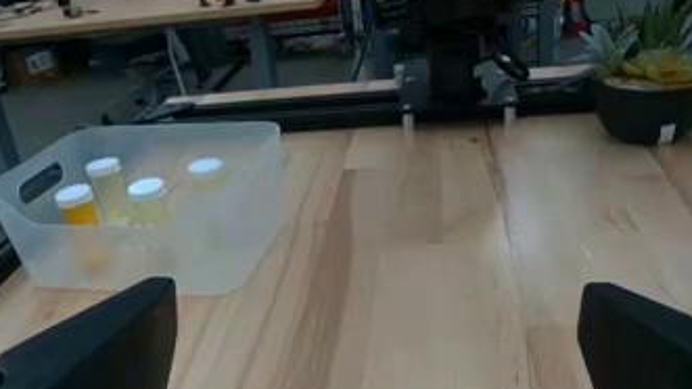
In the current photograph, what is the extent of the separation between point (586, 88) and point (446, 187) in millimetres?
231

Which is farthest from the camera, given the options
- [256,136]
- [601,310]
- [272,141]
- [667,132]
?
[667,132]

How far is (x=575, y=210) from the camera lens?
52.7 cm

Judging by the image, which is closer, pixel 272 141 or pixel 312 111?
pixel 272 141

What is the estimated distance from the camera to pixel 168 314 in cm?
10.0

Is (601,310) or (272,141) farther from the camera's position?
(272,141)

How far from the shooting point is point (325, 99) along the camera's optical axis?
2.651 ft

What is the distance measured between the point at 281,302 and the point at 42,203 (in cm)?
23.0

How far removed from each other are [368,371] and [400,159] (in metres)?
0.31

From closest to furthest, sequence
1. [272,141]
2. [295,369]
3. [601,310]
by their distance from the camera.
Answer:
[601,310]
[295,369]
[272,141]

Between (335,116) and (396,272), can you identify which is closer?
(396,272)

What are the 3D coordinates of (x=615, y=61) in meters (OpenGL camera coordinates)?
(0.246, 0.121, -0.624)

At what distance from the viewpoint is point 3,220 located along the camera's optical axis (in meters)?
0.49

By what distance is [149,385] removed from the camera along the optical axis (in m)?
0.09

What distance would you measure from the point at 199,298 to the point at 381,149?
0.28 meters

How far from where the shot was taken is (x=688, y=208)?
51.1cm

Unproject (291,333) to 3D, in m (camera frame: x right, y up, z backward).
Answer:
(-0.034, -0.086, -0.419)

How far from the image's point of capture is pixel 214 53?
10.854 ft

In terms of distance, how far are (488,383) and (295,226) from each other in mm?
238

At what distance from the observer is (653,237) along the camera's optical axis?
479mm

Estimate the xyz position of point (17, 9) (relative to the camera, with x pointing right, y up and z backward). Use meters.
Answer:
(-1.346, 0.758, -2.736)

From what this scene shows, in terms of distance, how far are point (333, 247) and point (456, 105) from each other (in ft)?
0.94

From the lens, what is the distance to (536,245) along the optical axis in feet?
1.59
